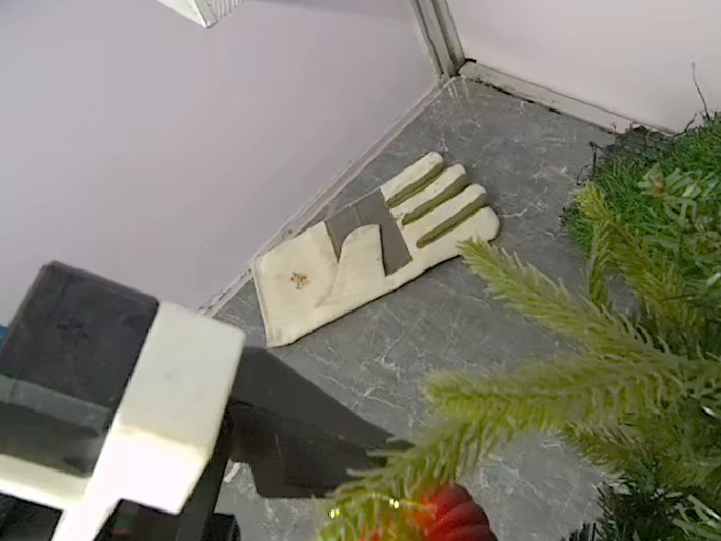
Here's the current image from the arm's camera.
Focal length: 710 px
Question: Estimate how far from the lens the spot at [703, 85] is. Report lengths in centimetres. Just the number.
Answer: 58.8

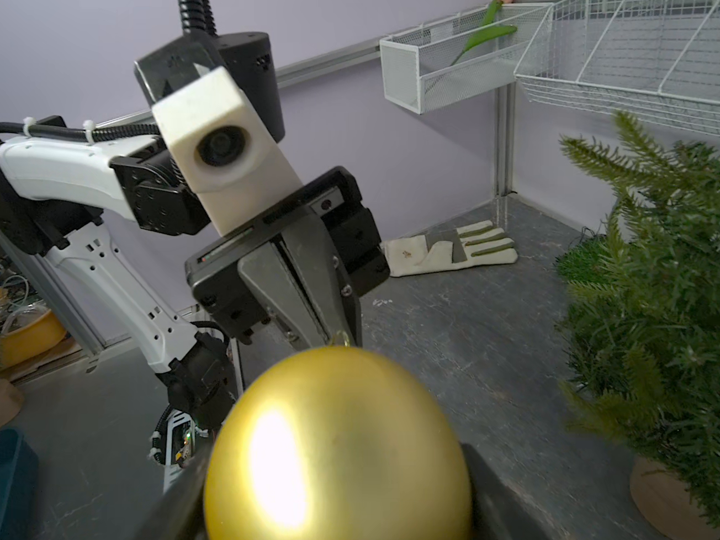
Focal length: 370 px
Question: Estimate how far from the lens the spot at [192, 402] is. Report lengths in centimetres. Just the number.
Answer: 49.7

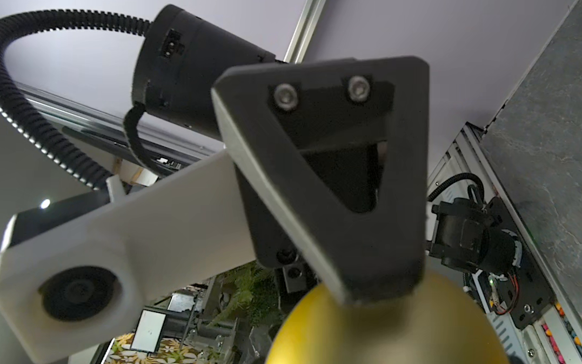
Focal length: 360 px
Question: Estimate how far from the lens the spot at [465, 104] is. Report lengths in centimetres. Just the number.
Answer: 65.9

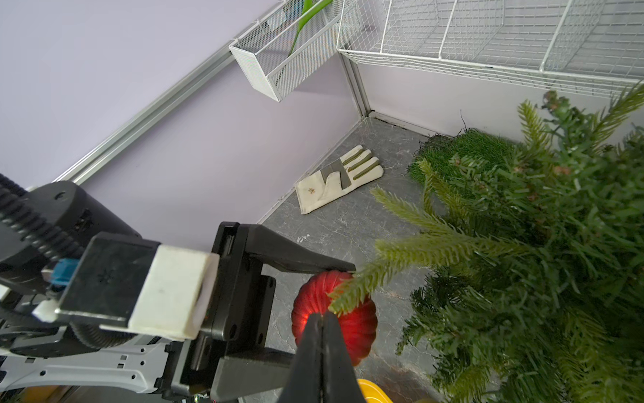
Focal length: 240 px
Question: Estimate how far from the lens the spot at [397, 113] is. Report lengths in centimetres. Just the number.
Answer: 73.4

